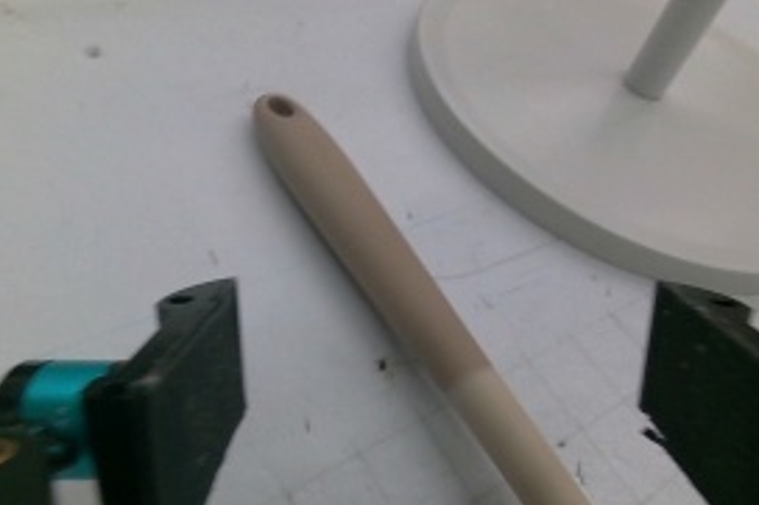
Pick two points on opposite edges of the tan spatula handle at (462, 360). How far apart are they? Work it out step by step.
True size ≈ 1.4 cm
Endpoints: (436, 379), (479, 348)
Size in the image = sqrt((479 - 436)^2 + (379 - 348)^2) = 53 px
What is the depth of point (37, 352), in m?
0.146
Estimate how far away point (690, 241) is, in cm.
21.2
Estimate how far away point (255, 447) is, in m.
0.145
